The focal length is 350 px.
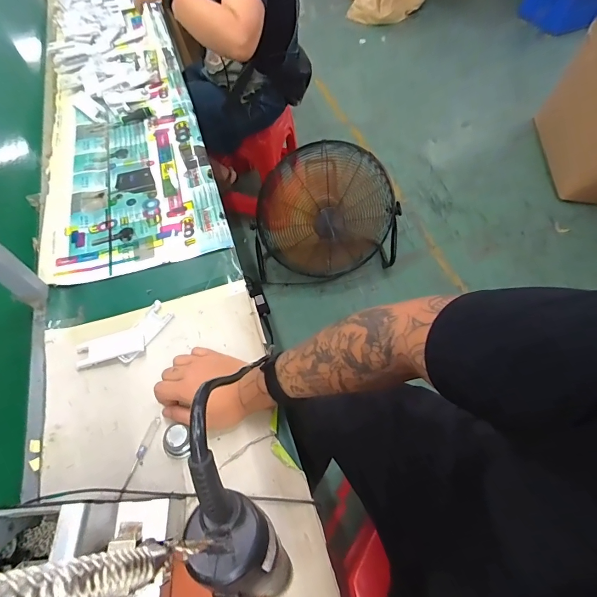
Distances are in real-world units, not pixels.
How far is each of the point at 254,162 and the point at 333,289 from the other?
0.619 metres

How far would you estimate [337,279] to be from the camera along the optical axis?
1.533m

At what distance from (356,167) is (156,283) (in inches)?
37.62

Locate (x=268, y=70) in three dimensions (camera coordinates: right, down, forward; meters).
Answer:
(-0.095, -0.724, 1.121)

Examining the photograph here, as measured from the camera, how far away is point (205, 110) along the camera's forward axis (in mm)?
1320

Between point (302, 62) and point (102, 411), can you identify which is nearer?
point (102, 411)

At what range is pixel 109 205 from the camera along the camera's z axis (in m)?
0.723

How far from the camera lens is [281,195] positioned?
1494 mm

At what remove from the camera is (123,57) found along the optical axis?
1021 millimetres

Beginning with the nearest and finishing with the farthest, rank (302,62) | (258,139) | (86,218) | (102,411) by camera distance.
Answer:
(102,411), (86,218), (302,62), (258,139)

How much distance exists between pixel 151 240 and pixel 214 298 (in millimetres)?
189

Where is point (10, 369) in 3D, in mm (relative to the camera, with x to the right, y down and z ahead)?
(-650, 160, 799)

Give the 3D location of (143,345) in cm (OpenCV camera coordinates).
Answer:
(-24.3, 7.4, 55.6)

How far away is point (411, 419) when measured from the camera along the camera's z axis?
1.752ft

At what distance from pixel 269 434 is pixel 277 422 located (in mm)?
20

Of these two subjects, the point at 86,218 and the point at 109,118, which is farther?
the point at 109,118

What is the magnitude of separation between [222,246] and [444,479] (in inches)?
20.32

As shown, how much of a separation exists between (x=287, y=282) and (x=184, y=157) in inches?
32.69

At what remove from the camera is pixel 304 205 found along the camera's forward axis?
4.387 feet

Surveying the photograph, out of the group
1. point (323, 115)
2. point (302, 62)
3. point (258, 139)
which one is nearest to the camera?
point (302, 62)

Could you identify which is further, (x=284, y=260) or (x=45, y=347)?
(x=284, y=260)

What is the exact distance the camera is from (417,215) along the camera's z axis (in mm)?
1764

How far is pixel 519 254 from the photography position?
1.620 metres
